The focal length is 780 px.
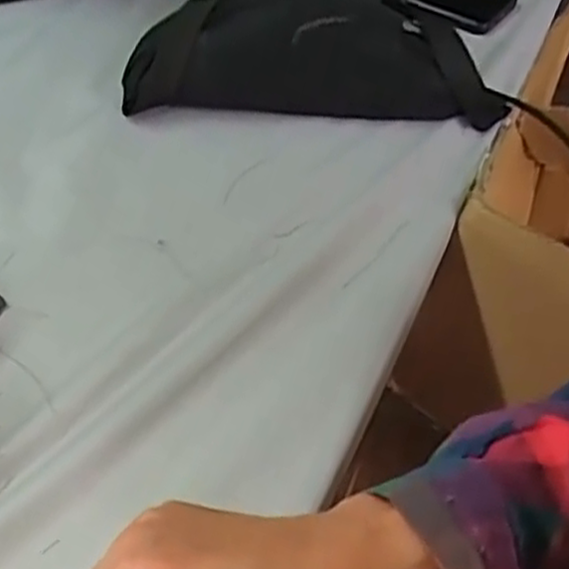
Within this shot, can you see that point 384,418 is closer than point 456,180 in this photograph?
No

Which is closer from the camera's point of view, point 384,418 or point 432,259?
point 432,259

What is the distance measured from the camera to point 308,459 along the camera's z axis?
47.3cm

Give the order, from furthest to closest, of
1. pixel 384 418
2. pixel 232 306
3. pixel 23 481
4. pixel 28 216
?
pixel 384 418 → pixel 28 216 → pixel 232 306 → pixel 23 481

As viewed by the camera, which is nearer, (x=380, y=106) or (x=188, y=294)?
(x=188, y=294)

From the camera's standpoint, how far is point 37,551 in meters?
0.404

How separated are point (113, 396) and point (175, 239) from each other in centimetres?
13.4

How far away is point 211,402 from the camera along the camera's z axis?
481 mm

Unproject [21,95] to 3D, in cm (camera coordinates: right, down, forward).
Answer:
(-23.0, -16.5, 68.3)

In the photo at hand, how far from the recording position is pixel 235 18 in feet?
2.128

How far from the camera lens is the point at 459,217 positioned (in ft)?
1.913

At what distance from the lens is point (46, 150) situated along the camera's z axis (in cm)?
63.1

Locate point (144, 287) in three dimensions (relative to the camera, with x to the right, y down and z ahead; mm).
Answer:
(-96, 2, 535)

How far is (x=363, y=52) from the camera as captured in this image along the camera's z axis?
24.58 inches

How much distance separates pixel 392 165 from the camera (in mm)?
631

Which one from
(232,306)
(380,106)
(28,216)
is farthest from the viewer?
(380,106)

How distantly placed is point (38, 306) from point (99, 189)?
117 mm

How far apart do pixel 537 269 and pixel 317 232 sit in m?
0.155

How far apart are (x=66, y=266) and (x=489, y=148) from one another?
1.133 feet

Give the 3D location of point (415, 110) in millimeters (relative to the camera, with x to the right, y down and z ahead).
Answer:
(106, -141, 640)

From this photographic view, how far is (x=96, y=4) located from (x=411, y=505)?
2.161 ft

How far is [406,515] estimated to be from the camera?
0.840ft

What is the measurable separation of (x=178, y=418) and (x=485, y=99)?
0.352m
